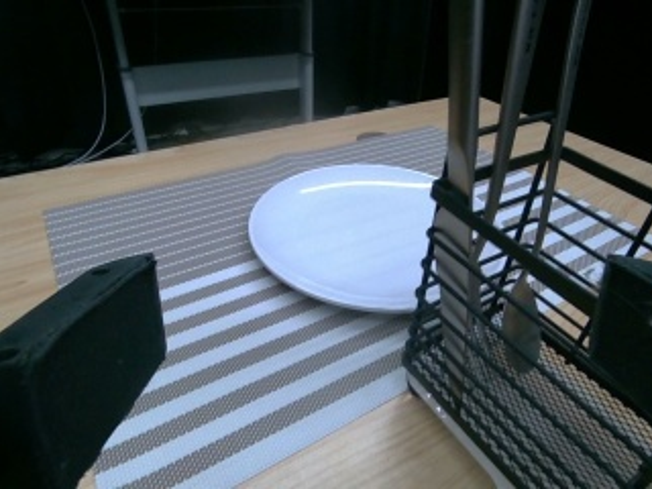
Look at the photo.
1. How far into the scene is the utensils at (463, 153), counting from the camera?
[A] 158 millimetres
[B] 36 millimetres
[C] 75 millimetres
A
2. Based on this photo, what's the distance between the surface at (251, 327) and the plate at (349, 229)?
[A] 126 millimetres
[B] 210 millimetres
A
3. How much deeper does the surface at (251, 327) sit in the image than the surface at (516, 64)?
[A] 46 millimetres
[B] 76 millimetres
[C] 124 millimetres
C
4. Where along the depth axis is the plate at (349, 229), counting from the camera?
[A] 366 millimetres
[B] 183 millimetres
A
